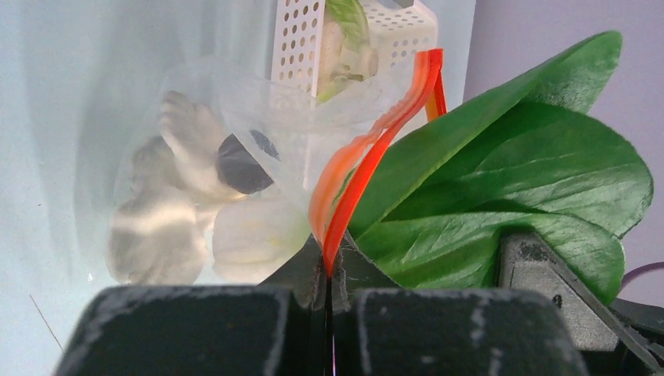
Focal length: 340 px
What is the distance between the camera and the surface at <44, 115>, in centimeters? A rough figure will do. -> I'd estimate 24cm.
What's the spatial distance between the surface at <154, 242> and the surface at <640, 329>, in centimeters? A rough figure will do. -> Somewhere around 33cm.
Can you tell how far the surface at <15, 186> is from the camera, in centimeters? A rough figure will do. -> Somewhere near 23cm.
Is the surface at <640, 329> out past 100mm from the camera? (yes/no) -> yes
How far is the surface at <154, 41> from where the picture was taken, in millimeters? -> The camera is 282mm from the surface at <154, 41>.
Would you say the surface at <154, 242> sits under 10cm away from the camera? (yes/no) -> no
